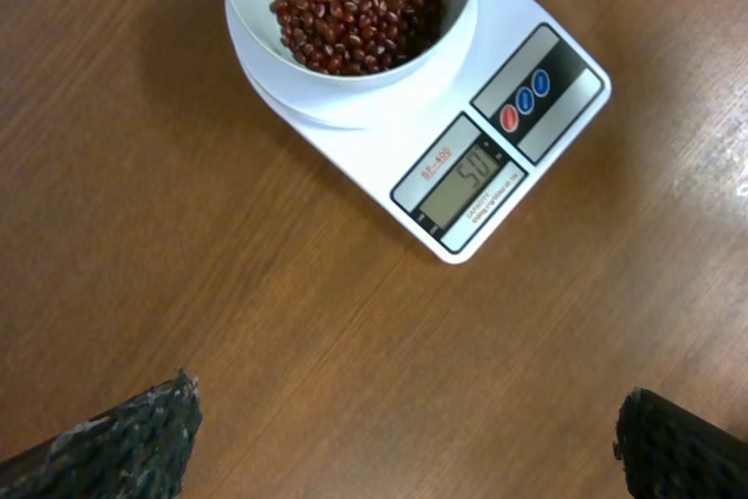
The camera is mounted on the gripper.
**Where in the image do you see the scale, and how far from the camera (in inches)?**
506,153, 11 inches

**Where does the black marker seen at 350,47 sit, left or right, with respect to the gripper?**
Not in view

